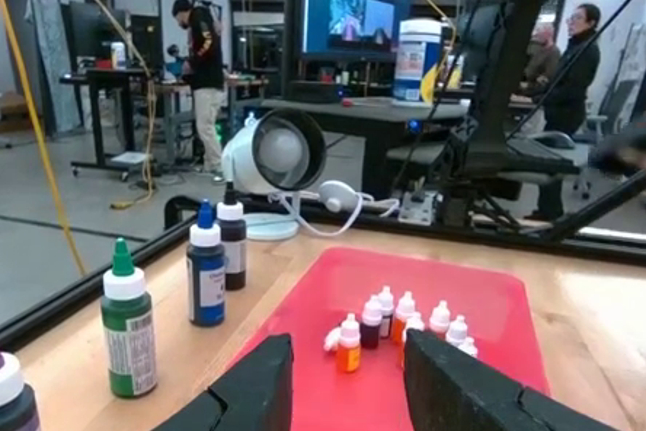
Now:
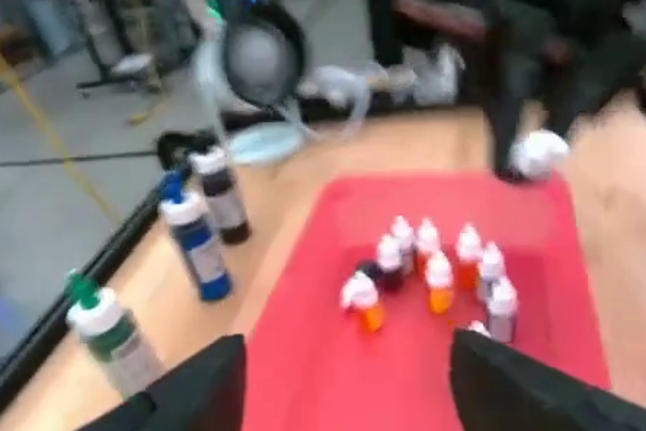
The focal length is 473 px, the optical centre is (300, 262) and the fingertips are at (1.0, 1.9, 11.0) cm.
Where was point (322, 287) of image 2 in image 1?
[308, 332]
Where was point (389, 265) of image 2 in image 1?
[372, 319]
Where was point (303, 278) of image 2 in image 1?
[292, 321]
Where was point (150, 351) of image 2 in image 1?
[154, 337]
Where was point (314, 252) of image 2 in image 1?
[305, 303]
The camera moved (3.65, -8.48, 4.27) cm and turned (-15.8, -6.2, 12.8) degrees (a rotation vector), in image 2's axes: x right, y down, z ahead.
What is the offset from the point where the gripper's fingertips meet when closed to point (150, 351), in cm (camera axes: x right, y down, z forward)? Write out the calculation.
Same point in image 1: (154, 337)
Lens distortion: small
Without the rotation = (154, 337) rotated by (15.8, 6.2, -12.8) degrees = (215, 230)
Disparity in y = 230 − 351 = -121 px
Pixels from centre = 230 − 262 = -32 px
Depth = (focal length × move down − pixels from centre × move ahead) ÷ disparity = (473 × (-8.48) − (-32) × 4.27) ÷ (-121) = (-4011.04 − (-136.64)) ÷ (-121) = -3874.4 ÷ (-121) = 32.0 cm
Right of the camera = (x − centre x) × depth ÷ focal length = (150 − 300) × 32.0 ÷ 473 = -10.1 cm
Down from the camera = (y − centre y) × depth ÷ focal length = (351 − 262) × 32.0 ÷ 473 = 6.0 cm
Offset = (right, down, depth) − fingertips = (-10.1, 6.0, 32.0) − (1.0, 1.9, 11.0) = (-11.1, 4.1, 21.0) cm
Between the fingers? no
